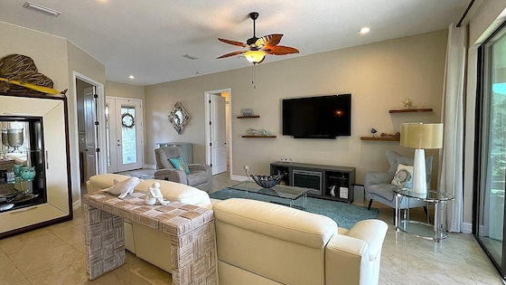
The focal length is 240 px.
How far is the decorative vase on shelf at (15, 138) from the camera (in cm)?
302.1
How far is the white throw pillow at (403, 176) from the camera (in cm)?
327.7
